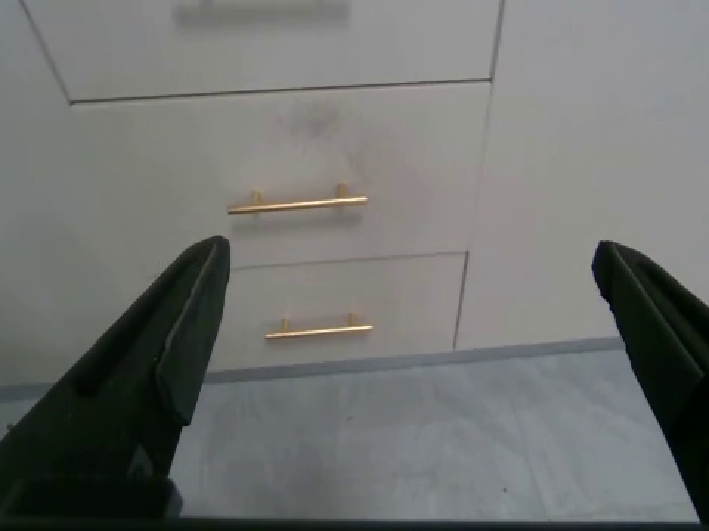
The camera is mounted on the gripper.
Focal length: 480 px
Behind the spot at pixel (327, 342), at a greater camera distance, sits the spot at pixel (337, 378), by eleven centimetres.
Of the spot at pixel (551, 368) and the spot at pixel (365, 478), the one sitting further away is the spot at pixel (551, 368).
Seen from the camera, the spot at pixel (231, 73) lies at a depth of forty-two centimetres.
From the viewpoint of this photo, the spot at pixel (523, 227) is fifty-six centimetres away.
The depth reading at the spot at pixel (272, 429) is seventy-four centimetres.
